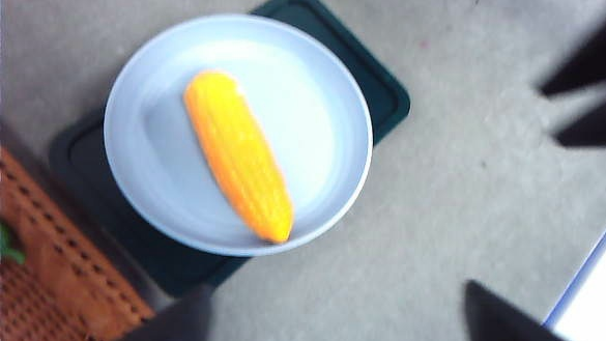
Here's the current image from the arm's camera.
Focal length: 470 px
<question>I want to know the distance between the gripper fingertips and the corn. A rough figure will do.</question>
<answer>Approx. 24 cm</answer>
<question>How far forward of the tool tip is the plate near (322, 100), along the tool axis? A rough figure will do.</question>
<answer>Approx. 31 cm</answer>
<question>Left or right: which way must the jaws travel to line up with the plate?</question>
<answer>Left</answer>
